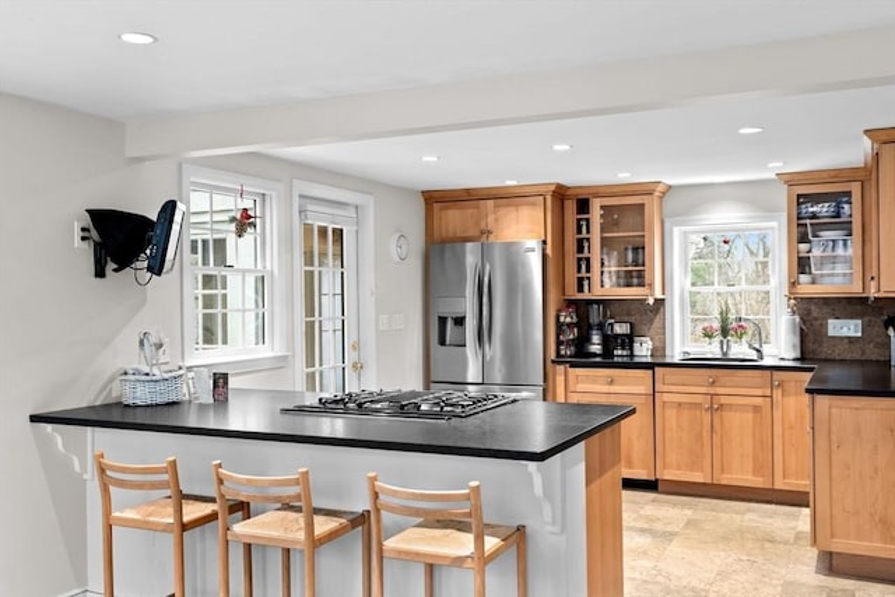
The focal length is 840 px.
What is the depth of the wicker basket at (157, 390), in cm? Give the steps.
Opposite edges: (119, 388), (186, 384)
Actual size ≈ 30.5 cm
Size in the image = √((186 − 119)² + (388 − 384)²) = 67 px
Depth = focal length × actual size / size in the image = 840 × 30.5 / 67 = 382.4 cm
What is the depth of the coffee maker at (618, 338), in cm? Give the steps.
Opposite edges: (618, 320), (618, 357)
Actual size ≈ 29.0 cm
Size in the image = 357 − 320 = 37 px
Depth = focal length × actual size / size in the image = 840 × 29.0 / 37 = 658.4 cm
